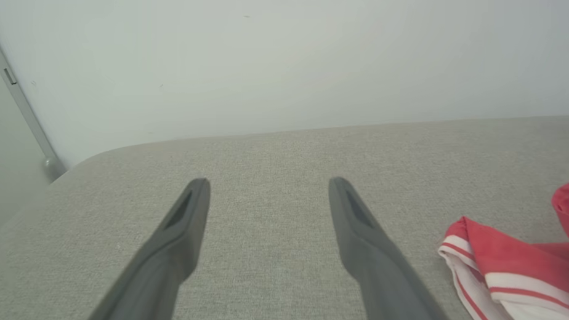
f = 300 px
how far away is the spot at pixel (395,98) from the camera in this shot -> 650 mm
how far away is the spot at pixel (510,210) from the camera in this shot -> 268 mm
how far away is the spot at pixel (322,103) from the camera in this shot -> 662 mm
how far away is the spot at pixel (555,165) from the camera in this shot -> 321 mm
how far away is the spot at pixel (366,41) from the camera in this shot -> 597 mm
